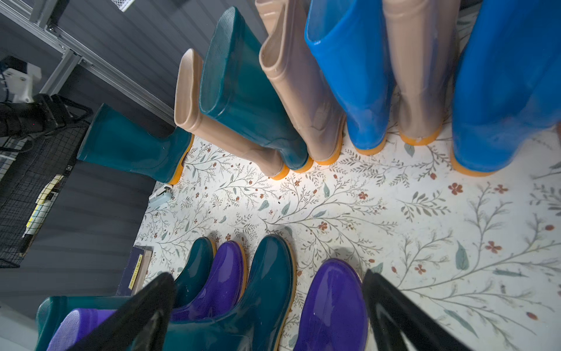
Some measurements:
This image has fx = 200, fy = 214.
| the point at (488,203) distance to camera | 11 inches. |
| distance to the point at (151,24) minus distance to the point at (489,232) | 11 inches. |
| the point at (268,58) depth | 8 inches. |
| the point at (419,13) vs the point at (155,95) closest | The point at (419,13). |
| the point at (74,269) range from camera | 25 inches. |
